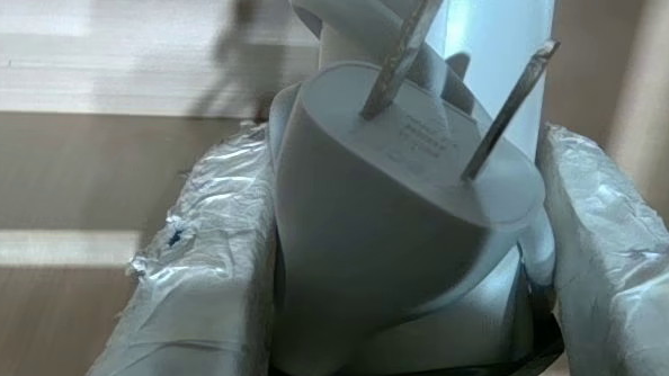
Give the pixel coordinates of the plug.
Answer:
(391, 234)

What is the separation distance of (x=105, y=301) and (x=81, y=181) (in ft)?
0.251

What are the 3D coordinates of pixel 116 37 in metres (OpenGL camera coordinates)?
(-0.119, 0.082, -0.399)

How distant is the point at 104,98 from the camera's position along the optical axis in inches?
16.29

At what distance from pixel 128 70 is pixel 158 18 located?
34 mm

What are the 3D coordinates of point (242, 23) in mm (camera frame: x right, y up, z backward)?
(-51, 92, -406)

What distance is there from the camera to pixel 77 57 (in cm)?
40.1

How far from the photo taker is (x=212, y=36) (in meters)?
0.407

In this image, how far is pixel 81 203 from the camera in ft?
1.140

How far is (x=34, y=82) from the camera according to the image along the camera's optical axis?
0.403m

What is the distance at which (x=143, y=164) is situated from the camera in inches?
14.95

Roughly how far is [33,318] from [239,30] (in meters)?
0.191

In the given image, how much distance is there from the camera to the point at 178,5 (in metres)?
0.396

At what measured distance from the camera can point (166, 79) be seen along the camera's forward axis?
0.415m
